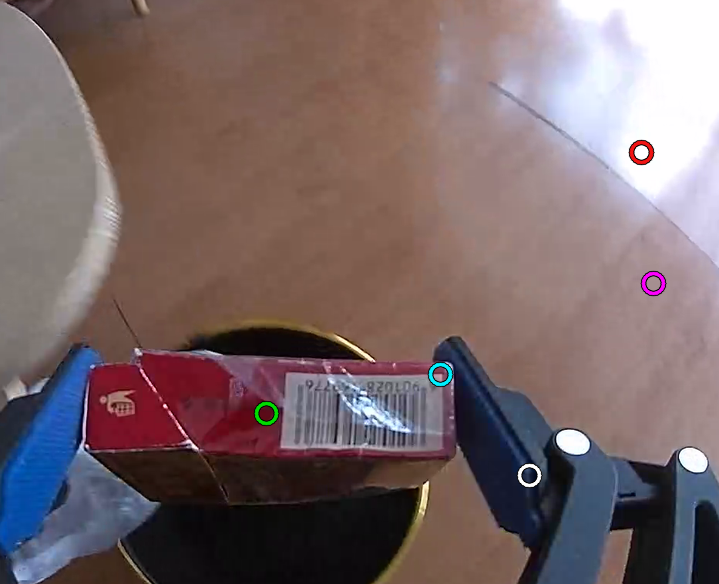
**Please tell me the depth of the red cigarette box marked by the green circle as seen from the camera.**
The camera is 88 millimeters from the red cigarette box marked by the green circle.

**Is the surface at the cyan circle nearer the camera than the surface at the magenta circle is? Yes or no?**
yes

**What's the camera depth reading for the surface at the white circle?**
73 millimeters from the camera.

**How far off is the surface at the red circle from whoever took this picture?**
The depth is 799 millimeters.

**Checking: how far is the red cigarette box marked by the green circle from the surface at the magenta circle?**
About 779 millimeters apart.

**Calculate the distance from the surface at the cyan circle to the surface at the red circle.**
Roughly 939 millimeters.

